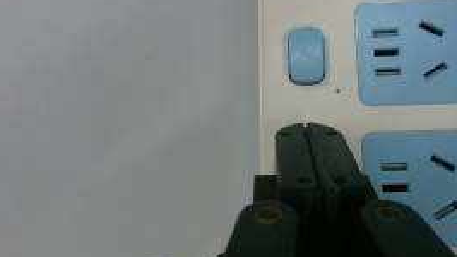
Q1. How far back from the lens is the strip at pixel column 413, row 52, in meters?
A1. 0.118 meters, roughly.

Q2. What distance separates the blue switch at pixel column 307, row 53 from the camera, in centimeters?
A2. 12.0 centimeters, roughly.

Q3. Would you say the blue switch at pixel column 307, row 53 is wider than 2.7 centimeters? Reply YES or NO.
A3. NO

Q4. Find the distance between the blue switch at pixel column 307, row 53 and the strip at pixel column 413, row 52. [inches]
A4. roughly 1.3 inches

